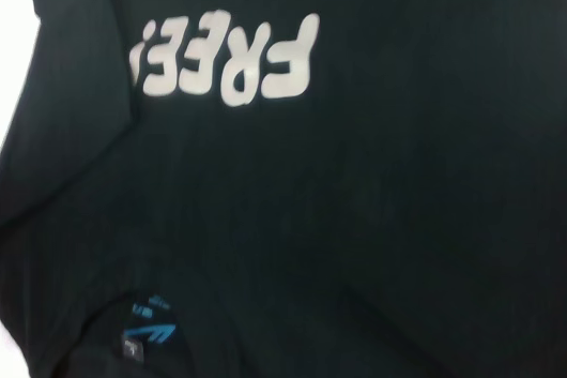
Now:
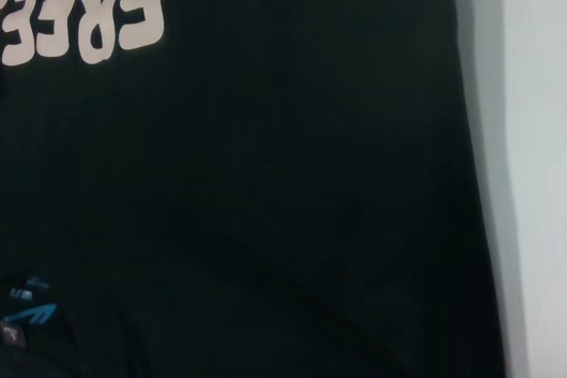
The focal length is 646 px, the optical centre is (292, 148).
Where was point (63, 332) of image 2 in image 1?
[181, 355]
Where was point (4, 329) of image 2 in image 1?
[125, 342]
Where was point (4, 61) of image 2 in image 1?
[146, 89]
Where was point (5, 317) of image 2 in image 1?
[125, 330]
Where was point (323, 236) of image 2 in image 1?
[458, 312]
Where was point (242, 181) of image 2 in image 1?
[376, 243]
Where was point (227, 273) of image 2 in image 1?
[353, 330]
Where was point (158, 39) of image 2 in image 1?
[301, 92]
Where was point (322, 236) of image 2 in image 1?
[457, 312]
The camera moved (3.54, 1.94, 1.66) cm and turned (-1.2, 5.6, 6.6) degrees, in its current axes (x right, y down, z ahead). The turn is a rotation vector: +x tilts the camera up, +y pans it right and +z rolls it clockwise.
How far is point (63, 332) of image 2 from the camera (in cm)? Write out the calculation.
In image 1: (181, 355)
Lens distortion: small
Corrected for the turn = (181, 355) rotated by (1.2, -5.6, -6.6) degrees = (140, 359)
Parallax in x = 140 − 63 = 77 px
Pixels from centre = 140 − 292 = -152 px
Depth = (focal length × move right − pixels from centre × move ahead) / parallax = (646 × 3.54 − (-152) × 1.66) / 77 = (2286.84 − (-252.32)) / 77 = 2539.16 / 77 = 33.0 cm
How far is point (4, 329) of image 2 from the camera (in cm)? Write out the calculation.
In image 1: (125, 342)
Lens distortion: small
Corrected for the turn = (125, 342) rotated by (1.2, -5.6, -6.6) degrees = (81, 355)
Parallax in x = 81 − 4 = 77 px
Pixels from centre = 81 − 292 = -211 px
Depth = (focal length × move right − pixels from centre × move ahead) / parallax = (646 × 3.54 − (-211) × 1.66) / 77 = (2286.84 − (-350.26)) / 77 = 2637.1 / 77 = 34.2 cm
